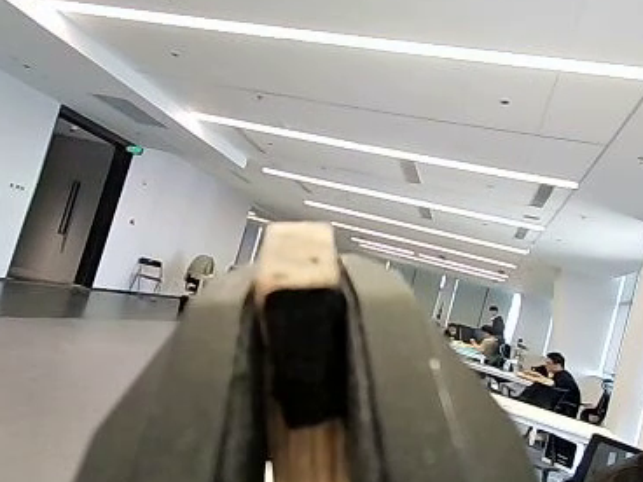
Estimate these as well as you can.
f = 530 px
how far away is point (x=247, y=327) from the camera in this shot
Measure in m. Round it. I'd estimate 0.07 meters.
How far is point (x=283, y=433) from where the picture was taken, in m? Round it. 0.08 meters or so.
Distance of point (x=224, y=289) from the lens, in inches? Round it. The camera is 3 inches from point (x=224, y=289).
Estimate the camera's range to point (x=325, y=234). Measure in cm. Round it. About 9 centimeters.
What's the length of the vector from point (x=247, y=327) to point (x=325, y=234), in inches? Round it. Straight line: 1 inch.
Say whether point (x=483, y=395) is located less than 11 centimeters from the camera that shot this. yep
